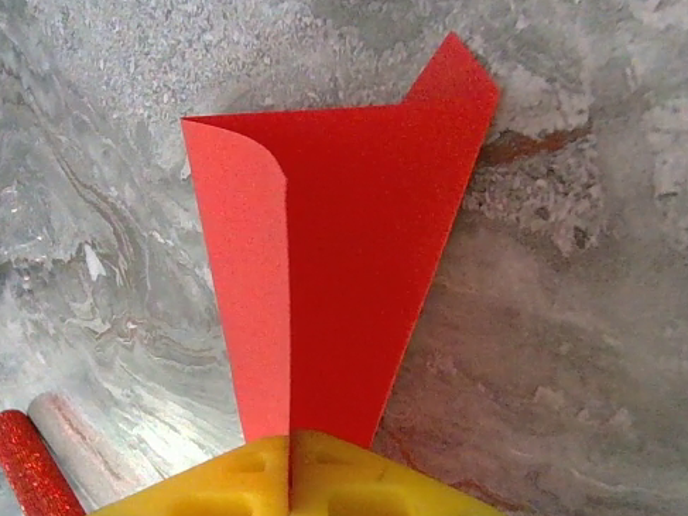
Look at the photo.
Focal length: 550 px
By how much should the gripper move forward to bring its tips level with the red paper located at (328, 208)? Approximately 2.0 cm.
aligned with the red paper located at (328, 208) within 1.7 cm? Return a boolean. false
